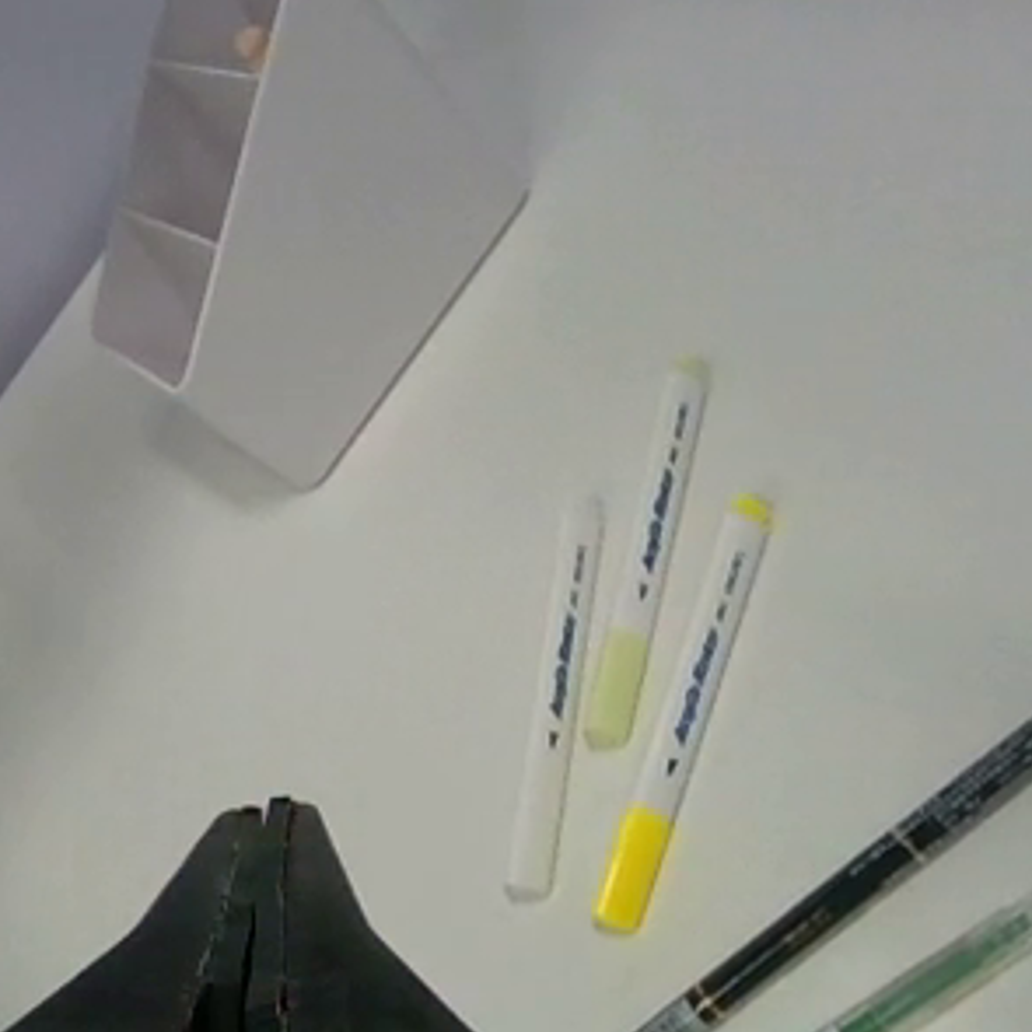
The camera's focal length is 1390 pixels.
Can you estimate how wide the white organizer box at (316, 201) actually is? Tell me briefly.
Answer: About 140 mm, judging by the image.
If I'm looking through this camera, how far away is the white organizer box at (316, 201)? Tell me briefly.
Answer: I'd estimate 463 mm.
